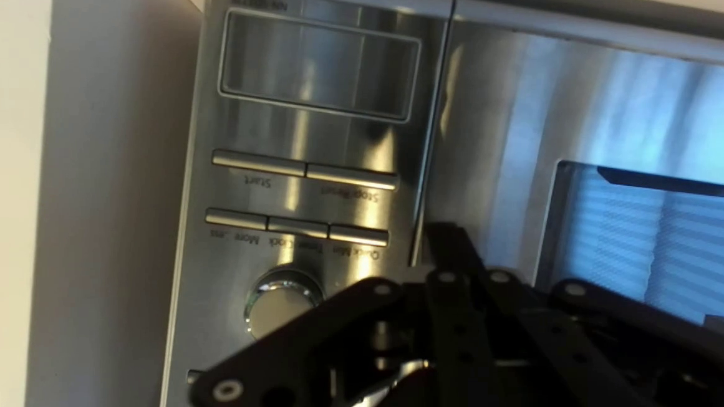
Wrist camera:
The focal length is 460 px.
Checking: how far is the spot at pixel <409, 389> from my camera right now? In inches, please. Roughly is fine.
4 inches
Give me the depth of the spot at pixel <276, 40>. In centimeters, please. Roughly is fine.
16 centimeters
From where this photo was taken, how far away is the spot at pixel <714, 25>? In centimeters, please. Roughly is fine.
18 centimeters
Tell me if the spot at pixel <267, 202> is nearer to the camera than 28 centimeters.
Yes
